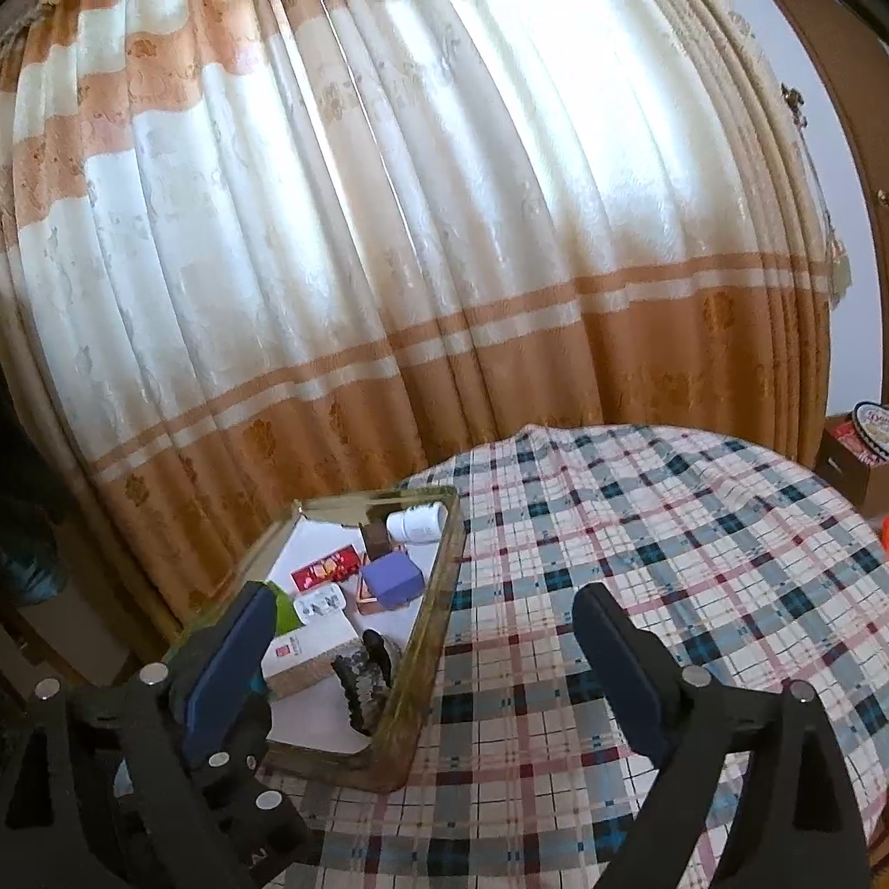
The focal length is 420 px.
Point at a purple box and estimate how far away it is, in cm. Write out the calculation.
Location: (392, 578)
Edges: (370, 592), (418, 567)
Size in pixels = √((418 - 370)² + (592 - 567)²) = 54 px
Real size ≈ 4.2 cm
Distance from the camera = focal length · real size / size in pixels = 420 · 4.2 / 54 = 32.7 cm
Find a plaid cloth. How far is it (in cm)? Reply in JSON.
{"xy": [727, 550], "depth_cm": 26.7}
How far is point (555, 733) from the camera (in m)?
0.202
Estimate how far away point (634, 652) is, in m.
0.074
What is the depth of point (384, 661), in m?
0.240
